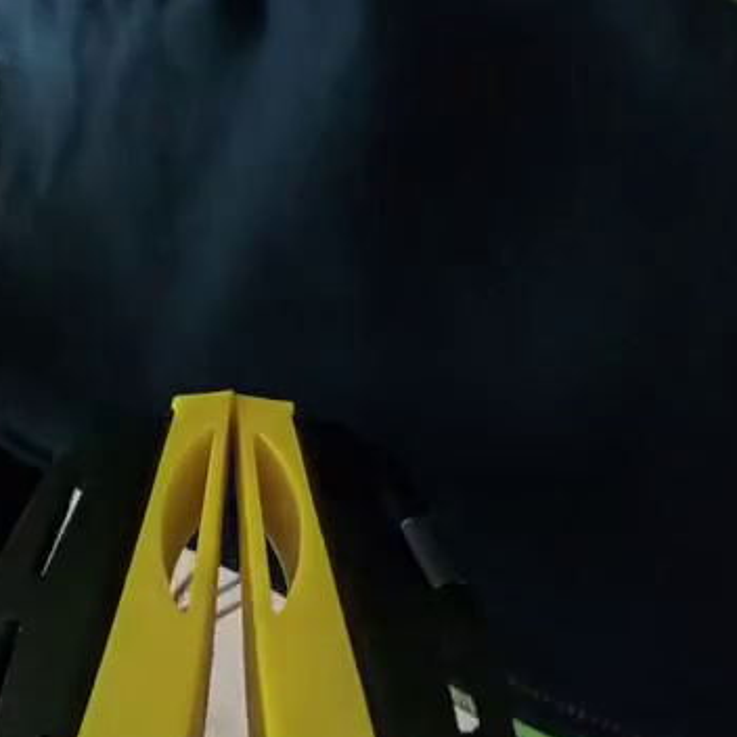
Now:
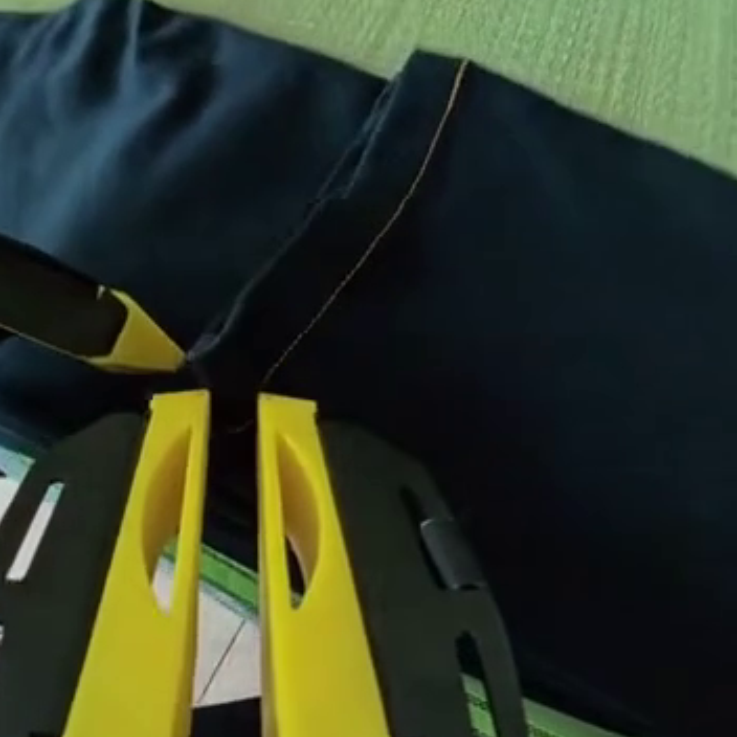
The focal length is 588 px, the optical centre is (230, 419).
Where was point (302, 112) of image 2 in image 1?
[578, 41]
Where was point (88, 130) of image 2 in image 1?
[243, 75]
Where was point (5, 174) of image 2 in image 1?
[135, 154]
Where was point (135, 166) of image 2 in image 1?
[336, 143]
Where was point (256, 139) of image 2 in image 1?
[519, 90]
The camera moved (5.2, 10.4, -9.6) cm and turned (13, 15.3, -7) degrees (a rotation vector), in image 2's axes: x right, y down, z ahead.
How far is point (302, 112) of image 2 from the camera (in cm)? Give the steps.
In image 1: (578, 41)
Lens distortion: too large to triangulate
Estimated depth ≈ 33.7 cm
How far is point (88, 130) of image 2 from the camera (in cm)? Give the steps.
In image 1: (243, 75)
Lens distortion: too large to triangulate
Estimated depth ≈ 38.0 cm
